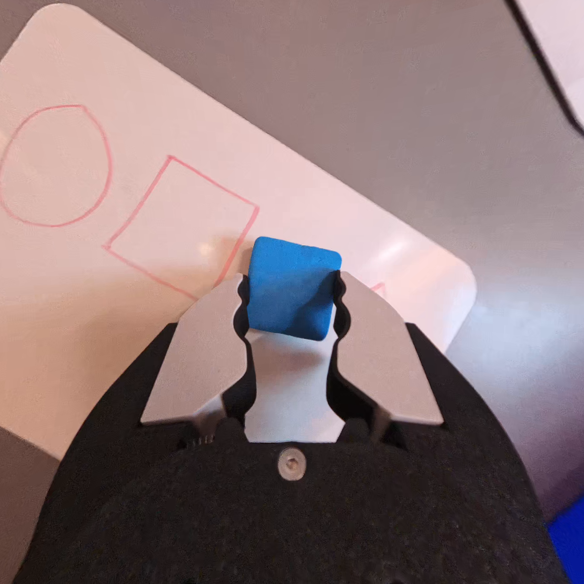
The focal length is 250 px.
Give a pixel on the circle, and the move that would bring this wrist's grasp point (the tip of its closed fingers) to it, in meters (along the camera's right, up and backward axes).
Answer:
[55, 166], offset (-0.144, 0.068, -0.005)

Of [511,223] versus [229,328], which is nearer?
[229,328]

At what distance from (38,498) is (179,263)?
6.48 inches

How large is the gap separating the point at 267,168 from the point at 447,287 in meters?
0.141

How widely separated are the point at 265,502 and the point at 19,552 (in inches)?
8.74

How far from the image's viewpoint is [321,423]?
15.6 cm

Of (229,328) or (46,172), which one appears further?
(46,172)

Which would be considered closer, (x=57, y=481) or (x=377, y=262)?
(x=57, y=481)

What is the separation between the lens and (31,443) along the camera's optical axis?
0.147m

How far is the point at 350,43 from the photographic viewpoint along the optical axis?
0.160 meters

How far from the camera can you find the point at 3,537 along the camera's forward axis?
146mm

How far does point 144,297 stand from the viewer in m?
0.152

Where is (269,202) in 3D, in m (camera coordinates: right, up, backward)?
(-0.015, 0.057, -0.156)

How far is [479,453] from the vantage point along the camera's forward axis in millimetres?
55

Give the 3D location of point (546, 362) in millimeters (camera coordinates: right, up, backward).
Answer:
(172, -48, -166)

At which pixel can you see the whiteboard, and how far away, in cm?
[158,95], 15.3 cm

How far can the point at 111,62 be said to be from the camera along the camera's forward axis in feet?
0.498

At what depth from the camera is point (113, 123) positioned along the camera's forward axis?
0.497ft

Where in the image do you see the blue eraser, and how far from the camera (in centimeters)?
[292, 287], 13.0 centimeters
